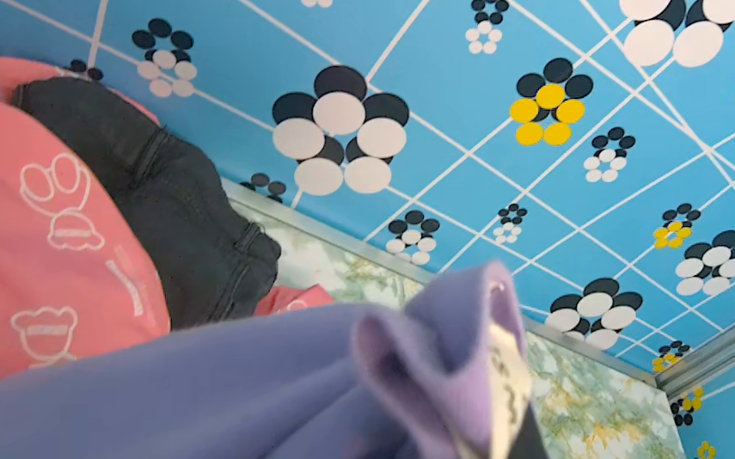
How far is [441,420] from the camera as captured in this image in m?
0.083

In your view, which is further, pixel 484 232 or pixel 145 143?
pixel 484 232

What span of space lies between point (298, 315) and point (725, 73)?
0.635 m

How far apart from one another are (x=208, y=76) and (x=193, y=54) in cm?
2.6

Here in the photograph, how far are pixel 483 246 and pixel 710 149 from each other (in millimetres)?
319

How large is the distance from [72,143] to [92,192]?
0.335 ft

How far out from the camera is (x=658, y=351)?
97.4cm

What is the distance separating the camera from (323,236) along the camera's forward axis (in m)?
0.750

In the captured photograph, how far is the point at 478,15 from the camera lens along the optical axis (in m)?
0.551

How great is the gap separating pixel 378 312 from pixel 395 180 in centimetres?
62.9

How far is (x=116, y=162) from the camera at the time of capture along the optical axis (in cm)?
56.1

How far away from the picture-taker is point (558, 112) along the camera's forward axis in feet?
2.077

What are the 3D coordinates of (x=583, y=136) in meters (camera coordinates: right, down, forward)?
(0.260, -0.102, 0.657)

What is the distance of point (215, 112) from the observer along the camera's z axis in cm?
65.4

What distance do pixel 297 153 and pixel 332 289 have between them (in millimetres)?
149

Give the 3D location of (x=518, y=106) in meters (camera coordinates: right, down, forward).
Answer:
(0.173, -0.130, 0.629)

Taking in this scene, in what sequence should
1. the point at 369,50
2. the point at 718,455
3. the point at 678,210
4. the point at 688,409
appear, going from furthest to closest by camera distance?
the point at 688,409, the point at 718,455, the point at 678,210, the point at 369,50

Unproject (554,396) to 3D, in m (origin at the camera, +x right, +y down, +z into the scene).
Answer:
(0.261, 0.208, 0.819)

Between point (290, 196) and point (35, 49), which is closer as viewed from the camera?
point (35, 49)

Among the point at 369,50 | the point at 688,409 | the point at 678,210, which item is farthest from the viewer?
the point at 688,409

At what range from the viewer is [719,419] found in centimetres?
93.4

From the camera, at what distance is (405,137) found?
26.36 inches

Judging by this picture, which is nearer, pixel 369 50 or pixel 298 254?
pixel 369 50
